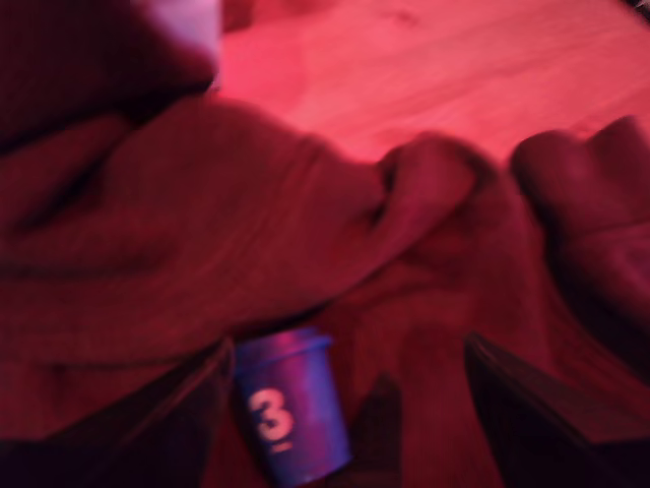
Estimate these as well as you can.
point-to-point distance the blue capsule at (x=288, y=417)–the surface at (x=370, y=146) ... 0.148 meters.
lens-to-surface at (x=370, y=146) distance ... 0.237 meters.
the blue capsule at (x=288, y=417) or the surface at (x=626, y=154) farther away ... The surface at (x=626, y=154).
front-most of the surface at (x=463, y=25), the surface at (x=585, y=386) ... The surface at (x=585, y=386).
